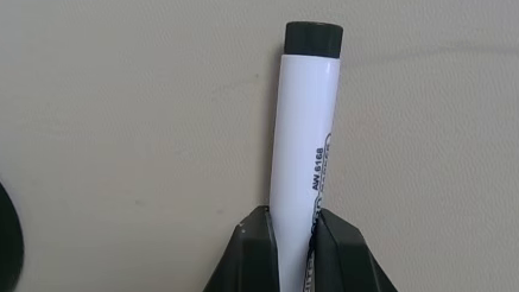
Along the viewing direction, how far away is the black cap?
10.6 centimetres.

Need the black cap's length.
1.3 centimetres.

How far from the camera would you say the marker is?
10.8 centimetres.

